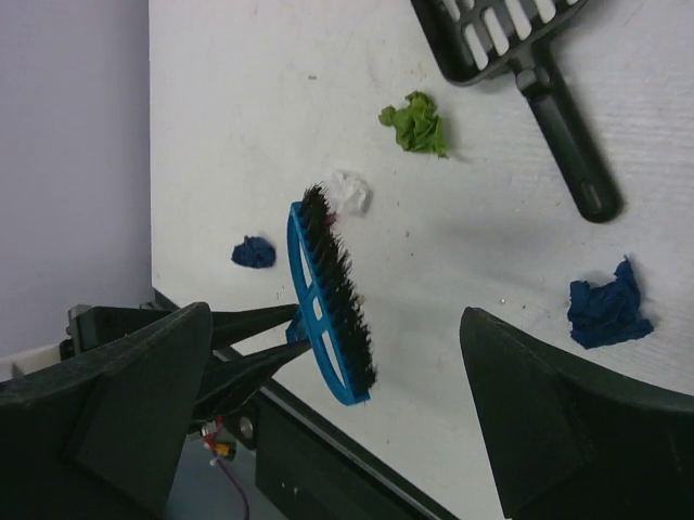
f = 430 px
I need to know: is the spot at <539, 334> nearer the camera than the spot at <331, 313> is?
(A) No
(B) Yes
(A)
Between the spot at <662, 367> and the spot at <272, 242>, how far is it?
(A) 0.169 m
(B) 0.372 m
(B)
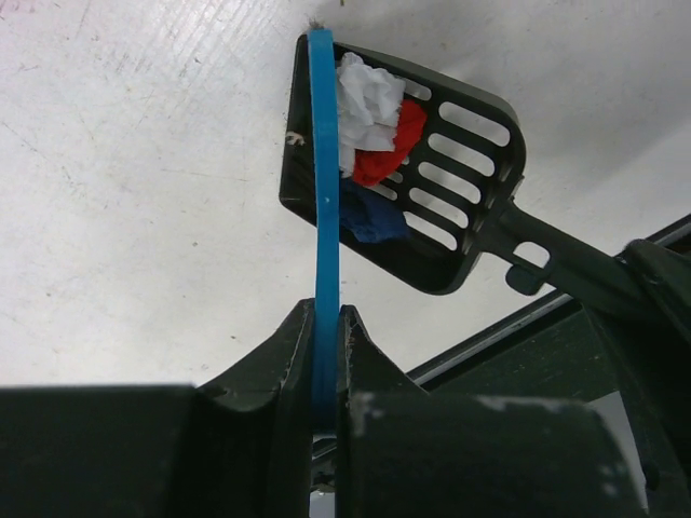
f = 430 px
I need to know: is the spot at <290, 318> nearer the camera than the spot at <306, 139> is?
(A) Yes
(B) No
(A)
Between the spot at <552, 284> and the spot at <639, 298>, how far is it?
(A) 0.017 m
(B) 0.031 m
(B)
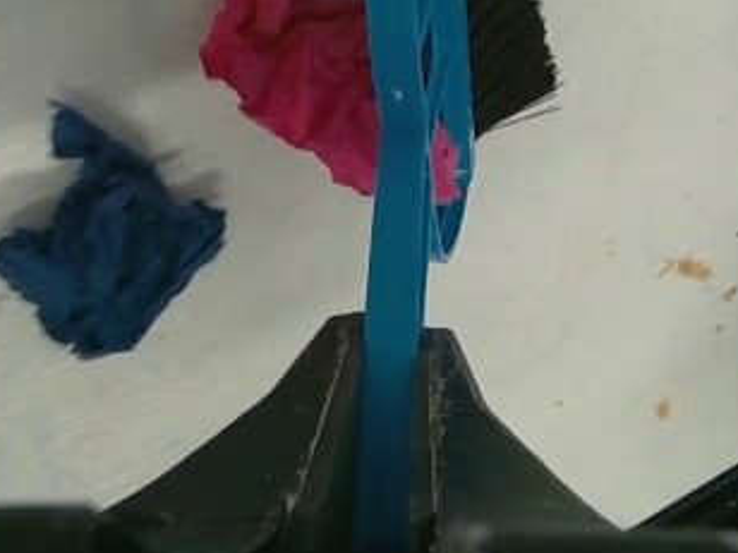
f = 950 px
I need to know: is the spot at <44, 487> nearer the camera than the spot at <432, 362> is?
(A) Yes
(B) No
(B)
Between the spot at <432, 362> and the spot at <657, 247>, how far is it?
(A) 0.069 m
(B) 0.180 m
(C) 0.289 m
(D) 0.112 m
(B)
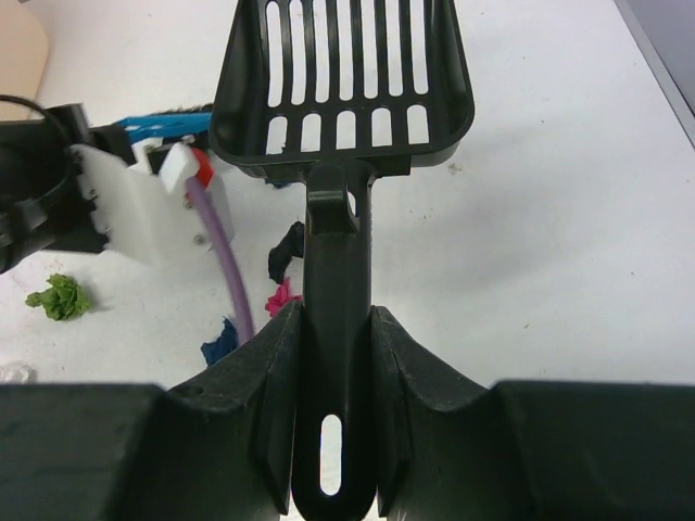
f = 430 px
I need to know: is the spot at <272, 110> nearer the camera than the spot at <213, 331> is?
(A) No
(B) Yes
(B)
Between the spot at <268, 491> and the spot at <205, 214>, how far is it?
(A) 0.203 m
(B) 0.141 m
(B)
